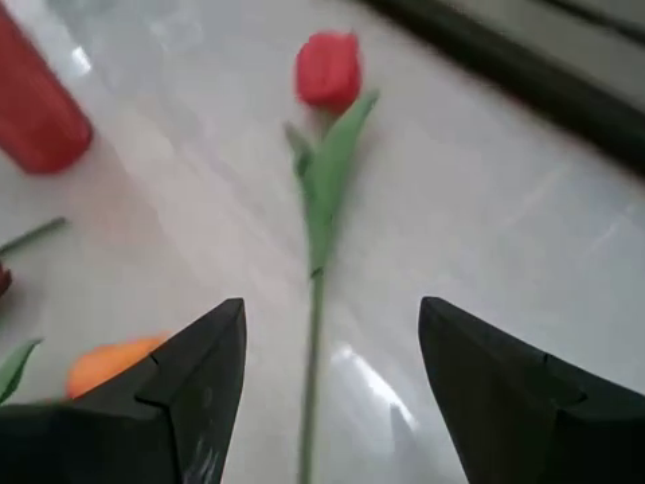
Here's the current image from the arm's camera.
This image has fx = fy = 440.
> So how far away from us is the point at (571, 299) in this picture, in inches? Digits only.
7.4
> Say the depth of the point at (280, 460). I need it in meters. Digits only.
0.168
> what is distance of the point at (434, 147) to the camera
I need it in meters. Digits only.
0.236
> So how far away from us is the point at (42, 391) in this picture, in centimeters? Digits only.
19.0
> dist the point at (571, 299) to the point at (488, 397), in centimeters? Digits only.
13.5
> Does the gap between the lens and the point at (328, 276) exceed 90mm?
Yes.
